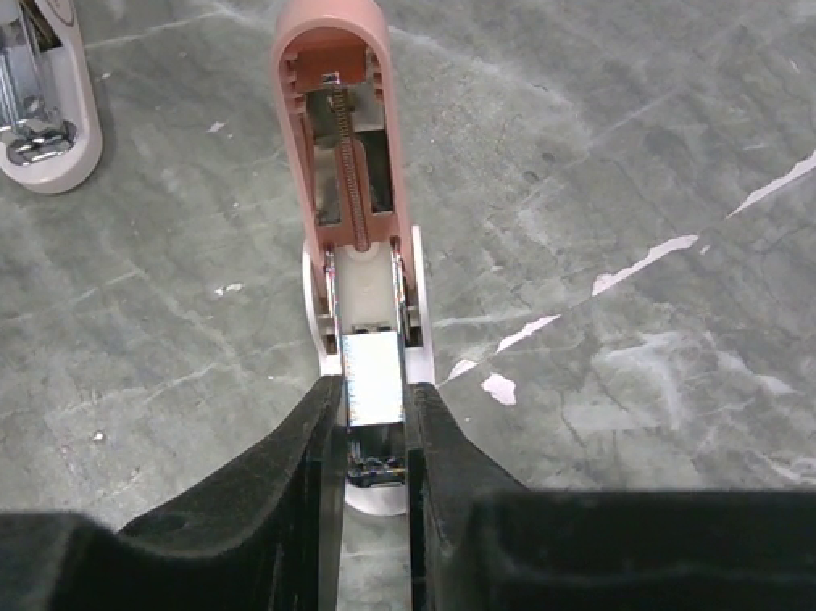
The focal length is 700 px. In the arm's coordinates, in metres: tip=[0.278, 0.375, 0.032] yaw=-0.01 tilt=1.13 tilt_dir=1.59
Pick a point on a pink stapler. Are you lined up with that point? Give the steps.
Pink stapler: at (334, 68)
Where the gripper would land if lowered vertically: (381, 401)
Offset right in the picture ≈ -0.005 m
Offset up in the picture ≈ 0.053 m
Picture right, in the arm's axes = (cos(yaw), sin(yaw)) = (cos(-0.01), sin(-0.01)) = (1.000, -0.010)
Picture up, in the arm's axes = (-sin(yaw), cos(yaw)) = (0.010, 1.000)
Move = offset right · picture right + offset up · picture up = -0.005 · (1.000, -0.010) + 0.053 · (0.010, 1.000) = (-0.004, 0.053) m
New position = tip + move = (0.278, 0.375) + (-0.004, 0.053) = (0.274, 0.428) m
Length of the move = √((-0.004)² + 0.053²) = 0.053 m
Lined up (within 0.02 m)? 0.053 ≥ 0.02, so no
